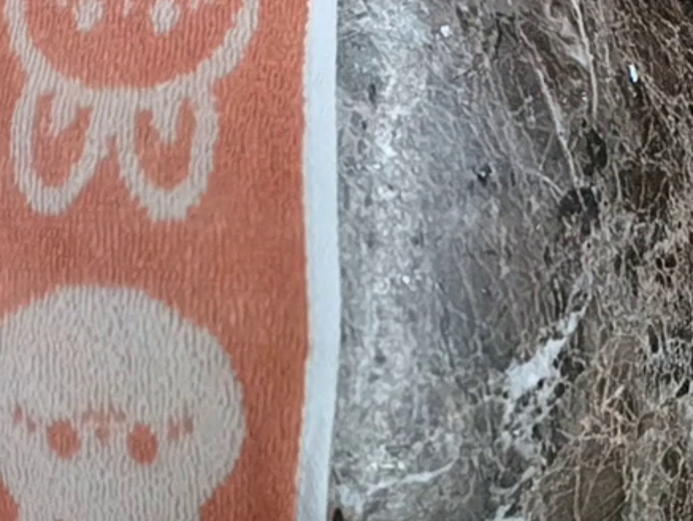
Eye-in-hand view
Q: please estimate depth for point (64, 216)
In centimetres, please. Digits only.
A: 8.6
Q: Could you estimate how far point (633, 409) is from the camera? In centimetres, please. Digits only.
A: 13.1
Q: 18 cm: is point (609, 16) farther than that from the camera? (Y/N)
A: N.
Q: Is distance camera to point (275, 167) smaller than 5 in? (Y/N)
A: Y.
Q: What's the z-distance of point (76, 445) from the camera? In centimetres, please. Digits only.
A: 8.6
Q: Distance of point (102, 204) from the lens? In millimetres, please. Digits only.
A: 88
